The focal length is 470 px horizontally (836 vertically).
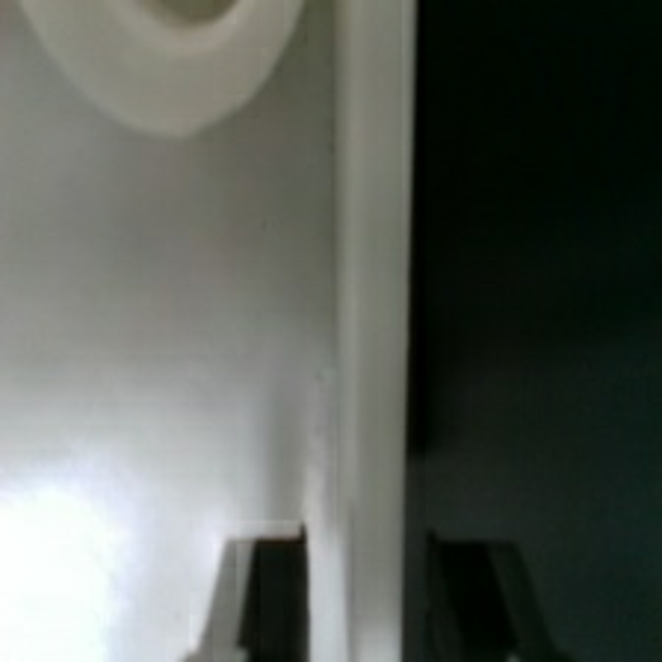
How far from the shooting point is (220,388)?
0.09 meters

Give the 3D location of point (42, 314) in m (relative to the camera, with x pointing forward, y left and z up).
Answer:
(0.086, 0.054, 0.001)

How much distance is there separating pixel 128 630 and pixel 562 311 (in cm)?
10.2

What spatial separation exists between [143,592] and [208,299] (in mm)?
40

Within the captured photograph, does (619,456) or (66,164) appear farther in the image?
(619,456)

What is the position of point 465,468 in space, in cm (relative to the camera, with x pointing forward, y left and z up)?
(10.4, -2.9, -1.8)

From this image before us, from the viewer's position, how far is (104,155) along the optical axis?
0.269ft

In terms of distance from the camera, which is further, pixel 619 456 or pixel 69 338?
pixel 619 456

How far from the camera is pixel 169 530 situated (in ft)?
0.32

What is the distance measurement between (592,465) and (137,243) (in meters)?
0.10

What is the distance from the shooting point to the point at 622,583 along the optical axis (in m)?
0.12

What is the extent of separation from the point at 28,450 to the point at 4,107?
3.7 cm

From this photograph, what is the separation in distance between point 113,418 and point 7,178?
30mm

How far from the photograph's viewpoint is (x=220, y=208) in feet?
0.28

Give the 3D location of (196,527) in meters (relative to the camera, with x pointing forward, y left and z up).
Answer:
(0.099, 0.030, -0.024)

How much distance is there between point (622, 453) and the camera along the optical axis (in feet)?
0.36

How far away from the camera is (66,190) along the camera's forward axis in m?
0.08

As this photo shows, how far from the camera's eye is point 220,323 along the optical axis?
9.1 centimetres

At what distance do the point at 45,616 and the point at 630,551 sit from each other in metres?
0.14

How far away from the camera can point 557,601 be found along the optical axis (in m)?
0.12
